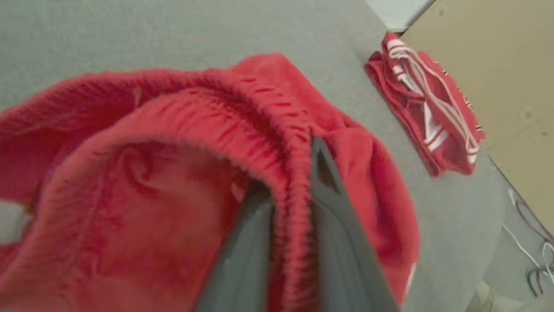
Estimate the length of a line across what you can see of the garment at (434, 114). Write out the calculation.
Physical size ≈ 18.4 cm
Edges: (385, 36), (471, 172)
Apparent size = √((471 - 385)² + (172 - 36)²) = 161 px
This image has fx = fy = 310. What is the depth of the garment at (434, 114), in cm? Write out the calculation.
Distance from the camera = focal length · physical size / apparent size = 310 · 18.4 / 161 = 35.4 cm
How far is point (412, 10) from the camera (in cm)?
116.1
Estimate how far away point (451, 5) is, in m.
1.151
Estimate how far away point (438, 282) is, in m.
0.291
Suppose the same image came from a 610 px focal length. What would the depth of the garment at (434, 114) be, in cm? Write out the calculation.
Distance from the camera = focal length · physical size / apparent size = 610 · 18.4 / 161 = 69.7 cm
